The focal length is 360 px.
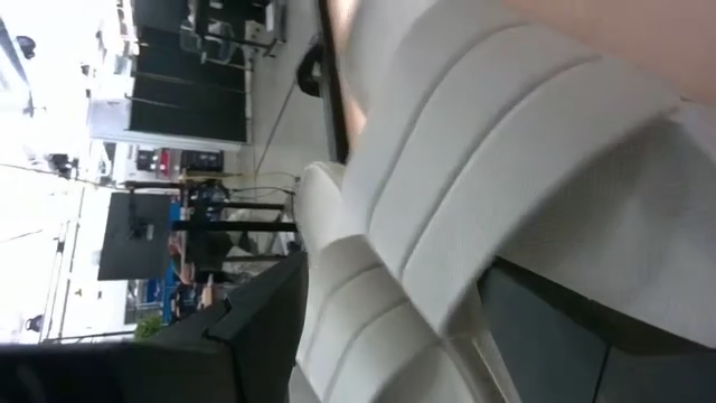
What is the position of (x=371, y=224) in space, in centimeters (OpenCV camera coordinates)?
(0.4, 0.8, 14.0)

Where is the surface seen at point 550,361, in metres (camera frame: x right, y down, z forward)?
(0.038, 0.032, 0.072)

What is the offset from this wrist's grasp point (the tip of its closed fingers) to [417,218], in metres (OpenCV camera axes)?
(0.009, -0.014, 0.010)

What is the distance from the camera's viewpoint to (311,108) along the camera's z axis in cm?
310.1

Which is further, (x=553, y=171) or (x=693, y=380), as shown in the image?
(x=553, y=171)

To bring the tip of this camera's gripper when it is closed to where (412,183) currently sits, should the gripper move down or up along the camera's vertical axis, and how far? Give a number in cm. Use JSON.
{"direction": "up", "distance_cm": 2.6}

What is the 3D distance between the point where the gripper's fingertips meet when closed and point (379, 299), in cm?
5.6

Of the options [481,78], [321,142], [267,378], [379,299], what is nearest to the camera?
[267,378]

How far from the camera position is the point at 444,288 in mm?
113

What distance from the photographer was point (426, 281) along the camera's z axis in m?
0.119

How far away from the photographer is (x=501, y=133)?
0.315 ft

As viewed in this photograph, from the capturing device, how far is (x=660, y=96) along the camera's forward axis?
0.085 meters

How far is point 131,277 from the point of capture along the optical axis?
8.443 ft

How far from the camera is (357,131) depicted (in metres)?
0.404

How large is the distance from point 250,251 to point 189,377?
372.2 centimetres

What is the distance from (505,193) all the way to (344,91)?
15.23 inches

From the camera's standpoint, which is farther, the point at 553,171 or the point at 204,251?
the point at 204,251

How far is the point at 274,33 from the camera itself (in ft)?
13.086

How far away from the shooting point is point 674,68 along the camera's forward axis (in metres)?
0.106

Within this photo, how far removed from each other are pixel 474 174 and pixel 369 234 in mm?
54

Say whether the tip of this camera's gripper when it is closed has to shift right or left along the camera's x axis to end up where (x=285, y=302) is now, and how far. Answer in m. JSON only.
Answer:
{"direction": "left", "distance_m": 0.027}

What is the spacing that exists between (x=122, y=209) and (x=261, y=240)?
1.298 meters

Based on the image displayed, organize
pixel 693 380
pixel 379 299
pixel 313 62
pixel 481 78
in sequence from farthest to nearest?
pixel 313 62, pixel 379 299, pixel 481 78, pixel 693 380

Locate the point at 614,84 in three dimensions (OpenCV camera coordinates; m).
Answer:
(0.062, -0.030, 0.088)

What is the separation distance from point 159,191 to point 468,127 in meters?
3.143

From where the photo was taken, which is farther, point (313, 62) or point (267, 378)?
point (313, 62)

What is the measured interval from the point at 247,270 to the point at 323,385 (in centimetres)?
332.9
